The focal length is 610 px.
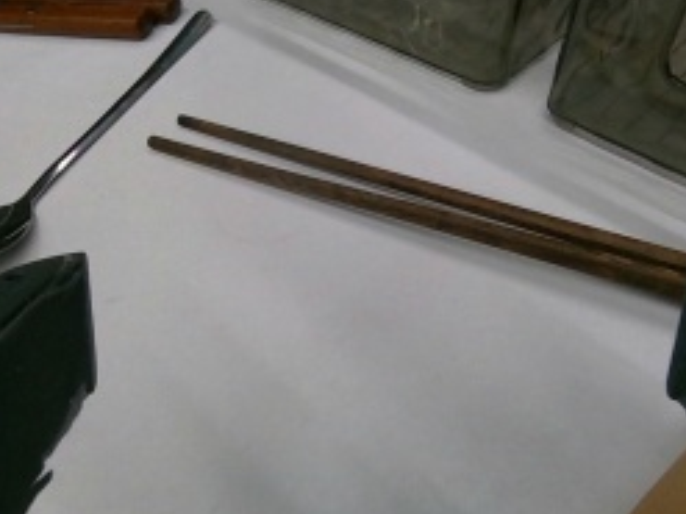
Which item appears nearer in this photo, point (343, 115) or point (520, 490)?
point (520, 490)

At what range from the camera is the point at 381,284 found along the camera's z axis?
0.18 m

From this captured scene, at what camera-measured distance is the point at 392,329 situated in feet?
0.55

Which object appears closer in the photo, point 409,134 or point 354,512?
point 354,512

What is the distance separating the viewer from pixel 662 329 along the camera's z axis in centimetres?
16.3

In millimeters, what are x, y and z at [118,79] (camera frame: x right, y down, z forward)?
(-98, -78, 257)

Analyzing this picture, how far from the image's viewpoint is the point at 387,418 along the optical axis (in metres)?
0.15

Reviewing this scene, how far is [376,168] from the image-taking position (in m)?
0.21

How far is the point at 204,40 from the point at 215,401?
0.18 metres

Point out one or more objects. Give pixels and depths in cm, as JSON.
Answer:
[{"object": "handles", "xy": [65, 12], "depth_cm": 28.0}]

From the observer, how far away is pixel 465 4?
0.22 m

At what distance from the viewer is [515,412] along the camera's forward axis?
150 millimetres

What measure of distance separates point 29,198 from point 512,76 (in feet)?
0.62

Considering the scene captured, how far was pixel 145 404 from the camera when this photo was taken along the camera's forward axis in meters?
0.16

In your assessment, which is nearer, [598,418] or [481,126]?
[598,418]

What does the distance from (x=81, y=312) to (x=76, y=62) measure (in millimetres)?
231

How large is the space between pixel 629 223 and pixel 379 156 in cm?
8.3

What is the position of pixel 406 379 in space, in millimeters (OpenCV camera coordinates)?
(16, 31, 157)
